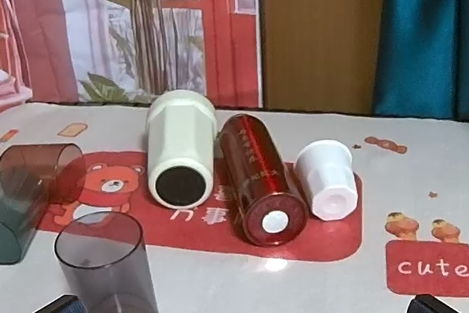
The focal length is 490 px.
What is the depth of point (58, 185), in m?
0.528
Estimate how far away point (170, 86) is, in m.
0.977
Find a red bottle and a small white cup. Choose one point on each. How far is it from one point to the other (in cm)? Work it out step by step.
Red bottle: at (271, 208), depth ≈ 46.2 cm
Small white cup: at (323, 164), depth ≈ 50.7 cm
Difference in the image plane ≈ 7.0 cm
Depth difference = 50.7 - 46.2 = 4.5 cm
Distance = √(difference in the image plane² + depth difference²) = √(7.0² + 4.5²) = 8.3 cm
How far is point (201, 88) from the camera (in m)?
0.976
